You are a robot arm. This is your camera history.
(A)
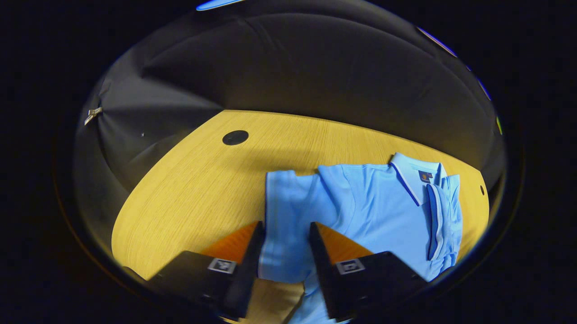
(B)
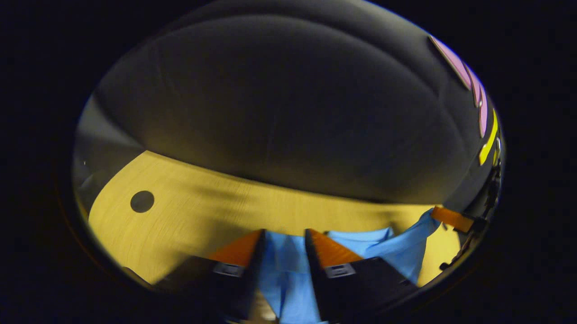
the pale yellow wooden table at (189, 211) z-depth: 18.0 centimetres
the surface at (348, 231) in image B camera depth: 22.8 centimetres
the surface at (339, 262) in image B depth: 7.3 centimetres
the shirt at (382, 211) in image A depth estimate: 15.2 centimetres
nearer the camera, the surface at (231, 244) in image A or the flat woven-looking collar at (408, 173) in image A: the surface at (231, 244) in image A
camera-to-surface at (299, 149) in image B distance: 17.9 centimetres
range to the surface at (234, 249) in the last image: 9.2 centimetres
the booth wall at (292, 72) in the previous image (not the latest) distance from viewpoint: 21.0 centimetres
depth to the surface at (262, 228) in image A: 14.0 centimetres
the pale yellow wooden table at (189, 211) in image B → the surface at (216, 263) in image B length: 16.6 centimetres
